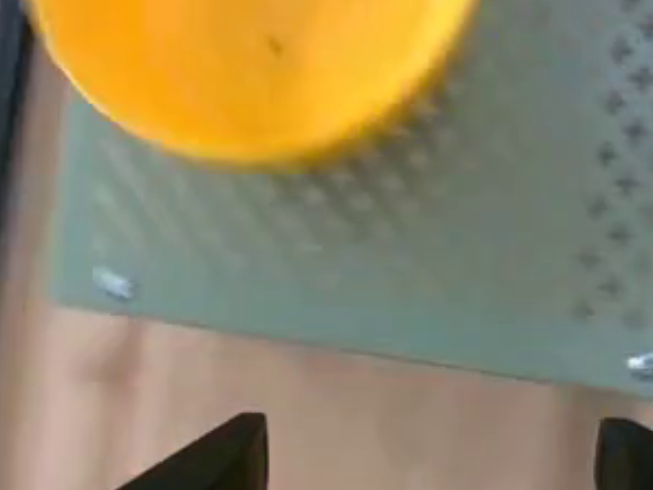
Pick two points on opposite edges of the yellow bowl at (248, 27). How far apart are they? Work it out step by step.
True size ≈ 10.5 cm
Opposite edges: (47, 47), (453, 47)
Apparent size = 453 − 47 = 406 px
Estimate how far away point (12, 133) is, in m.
0.432
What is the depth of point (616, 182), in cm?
22.4
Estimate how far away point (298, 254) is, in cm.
24.0
